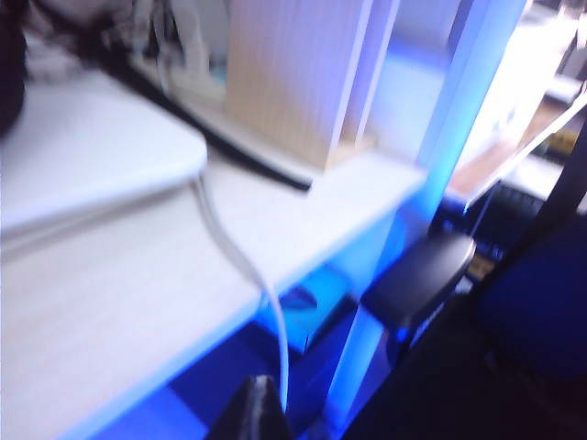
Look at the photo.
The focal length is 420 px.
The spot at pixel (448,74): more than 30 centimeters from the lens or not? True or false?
true
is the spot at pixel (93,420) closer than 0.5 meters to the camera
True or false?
true
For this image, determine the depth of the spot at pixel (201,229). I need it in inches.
15.8 inches from the camera.
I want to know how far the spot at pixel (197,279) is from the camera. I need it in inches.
The depth is 13.8 inches.
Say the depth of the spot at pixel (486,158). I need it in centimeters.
The depth is 76.0 centimeters.
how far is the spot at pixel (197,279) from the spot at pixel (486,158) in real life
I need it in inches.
It's about 24.1 inches.
